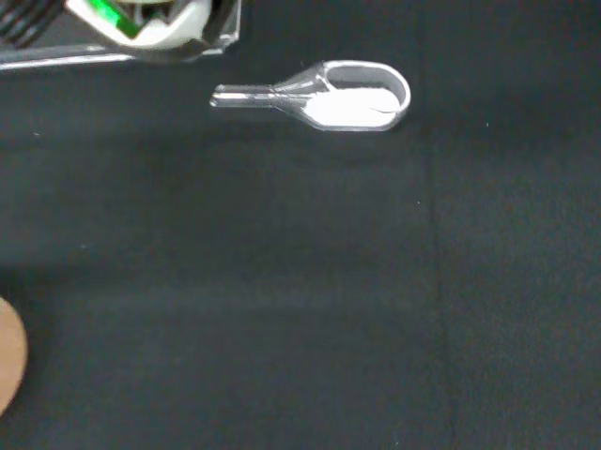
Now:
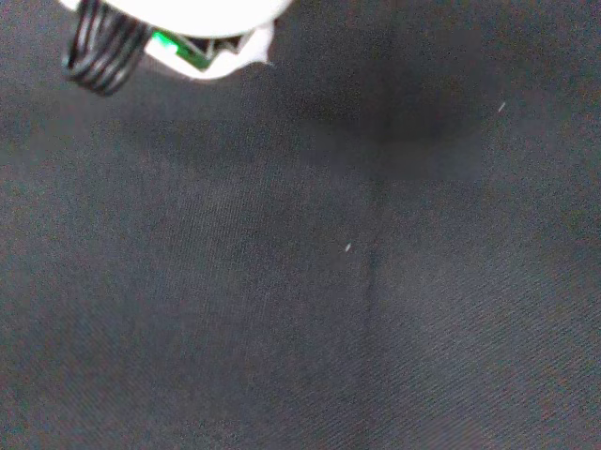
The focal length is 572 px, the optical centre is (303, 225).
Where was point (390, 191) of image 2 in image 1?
[436, 172]
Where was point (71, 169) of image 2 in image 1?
[272, 182]
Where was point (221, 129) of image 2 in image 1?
[342, 152]
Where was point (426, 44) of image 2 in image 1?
[445, 90]
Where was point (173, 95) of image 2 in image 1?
[313, 138]
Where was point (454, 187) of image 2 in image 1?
[470, 165]
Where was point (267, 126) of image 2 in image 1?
[366, 147]
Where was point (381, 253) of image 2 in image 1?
[437, 203]
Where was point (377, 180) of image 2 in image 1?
[429, 167]
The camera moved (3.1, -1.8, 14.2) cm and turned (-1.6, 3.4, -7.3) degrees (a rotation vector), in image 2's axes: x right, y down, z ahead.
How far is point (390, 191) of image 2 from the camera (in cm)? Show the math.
Match in image 1: (436, 172)
Lens distortion: small
With the camera's turn undone = (436, 172) rotated by (1.6, -3.4, 7.3) degrees = (408, 172)
Shift in y = 172 - 191 = -19 px
Pixels from centre = 172 - 225 = -53 px
Depth = (focal length * move down - pixels from centre * move ahead) / shift = (572 * (-1.8) - (-53) * 14.2) / (-19) = (-1029.6 - (-752.6)) / (-19) = -277 / (-19) = 14.6 cm
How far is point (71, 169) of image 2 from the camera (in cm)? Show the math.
Match in image 1: (272, 182)
Lens distortion: small
With the camera's turn undone = (272, 182) rotated by (1.6, -3.4, 7.3) degrees = (245, 160)
Shift in x = 245 - 71 = 174 px
Pixels from centre = 245 - 303 = -58 px
Depth = (focal length * move right - pixels from centre * move ahead) / shift = (572 * 3.1 - (-58) * 14.2) / 174 = (1773.2 - (-823.6)) / 174 = 2596.8 / 174 = 14.9 cm
